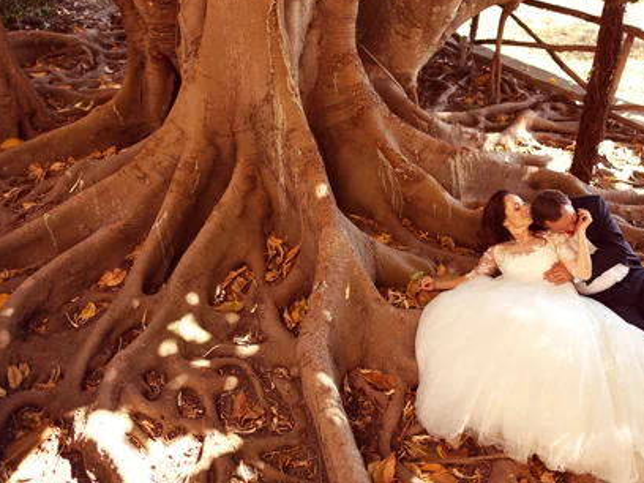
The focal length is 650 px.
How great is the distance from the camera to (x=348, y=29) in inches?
157

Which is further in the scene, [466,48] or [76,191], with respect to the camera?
[466,48]

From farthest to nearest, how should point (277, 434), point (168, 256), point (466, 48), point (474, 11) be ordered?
1. point (466, 48)
2. point (474, 11)
3. point (168, 256)
4. point (277, 434)

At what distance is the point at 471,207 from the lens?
3.97 m

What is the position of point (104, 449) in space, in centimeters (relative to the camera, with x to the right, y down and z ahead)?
(-85, 82, 266)

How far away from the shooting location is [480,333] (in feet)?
9.37

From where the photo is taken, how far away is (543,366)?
2644 mm

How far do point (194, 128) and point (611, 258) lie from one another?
2.33m

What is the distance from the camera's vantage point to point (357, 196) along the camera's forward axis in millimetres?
4037

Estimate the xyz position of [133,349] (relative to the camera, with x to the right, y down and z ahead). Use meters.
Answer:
(-0.85, 0.49, 3.04)

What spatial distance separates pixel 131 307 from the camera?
130 inches

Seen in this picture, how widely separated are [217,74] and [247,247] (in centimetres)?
95

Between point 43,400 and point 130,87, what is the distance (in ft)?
7.95

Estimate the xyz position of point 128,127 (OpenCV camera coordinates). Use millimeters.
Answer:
(-1357, -809, 4689)

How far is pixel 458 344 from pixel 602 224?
3.59 feet

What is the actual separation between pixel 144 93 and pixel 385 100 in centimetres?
173

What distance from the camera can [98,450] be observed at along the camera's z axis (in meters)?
2.67

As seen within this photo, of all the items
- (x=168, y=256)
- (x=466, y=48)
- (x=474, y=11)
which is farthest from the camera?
(x=466, y=48)

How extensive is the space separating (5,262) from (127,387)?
1.35m

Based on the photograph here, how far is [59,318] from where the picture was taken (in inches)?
136

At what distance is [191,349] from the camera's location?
3.18 m

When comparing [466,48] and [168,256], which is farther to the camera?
[466,48]

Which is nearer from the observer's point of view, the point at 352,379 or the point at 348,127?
the point at 352,379
